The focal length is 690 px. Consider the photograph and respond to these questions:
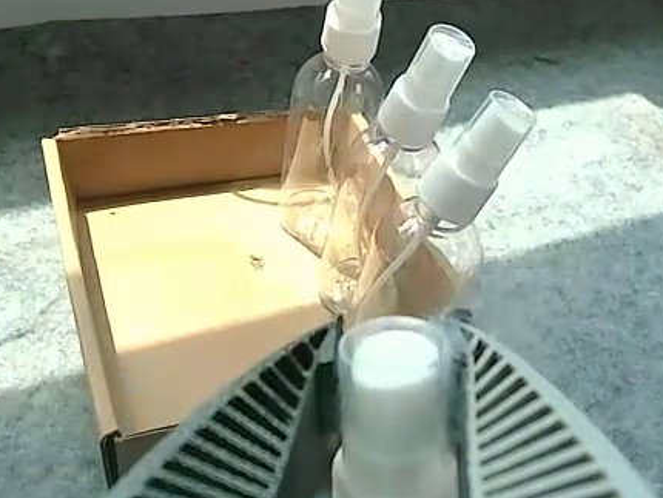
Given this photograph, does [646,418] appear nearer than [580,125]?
Yes

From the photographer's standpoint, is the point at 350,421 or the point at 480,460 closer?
the point at 480,460

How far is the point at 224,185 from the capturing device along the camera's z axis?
1.216 feet

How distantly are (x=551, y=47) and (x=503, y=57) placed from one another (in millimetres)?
53

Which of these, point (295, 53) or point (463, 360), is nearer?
point (463, 360)

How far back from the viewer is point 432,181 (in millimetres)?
226

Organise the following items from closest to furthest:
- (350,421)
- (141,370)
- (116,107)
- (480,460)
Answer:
(480,460), (350,421), (141,370), (116,107)

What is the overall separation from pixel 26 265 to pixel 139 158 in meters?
0.07

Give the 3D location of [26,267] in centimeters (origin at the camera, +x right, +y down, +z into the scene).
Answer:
(-13.5, 0.8, 31.9)

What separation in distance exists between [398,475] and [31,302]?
231 mm

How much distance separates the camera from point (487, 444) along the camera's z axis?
100 millimetres

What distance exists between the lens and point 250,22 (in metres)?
0.49

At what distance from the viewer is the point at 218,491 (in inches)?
3.74

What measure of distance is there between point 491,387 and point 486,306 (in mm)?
240

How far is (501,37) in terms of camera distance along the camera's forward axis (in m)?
0.54

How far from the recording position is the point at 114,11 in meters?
0.45

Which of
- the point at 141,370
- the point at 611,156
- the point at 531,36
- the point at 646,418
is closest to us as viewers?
the point at 141,370

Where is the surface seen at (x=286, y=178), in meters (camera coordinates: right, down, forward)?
(-0.022, -0.035, 0.341)

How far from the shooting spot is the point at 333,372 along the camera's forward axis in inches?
4.88

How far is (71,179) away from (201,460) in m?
0.26

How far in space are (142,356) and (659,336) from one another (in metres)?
0.25

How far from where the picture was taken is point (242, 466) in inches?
3.94

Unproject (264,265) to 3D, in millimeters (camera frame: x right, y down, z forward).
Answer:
(-32, 8, 341)
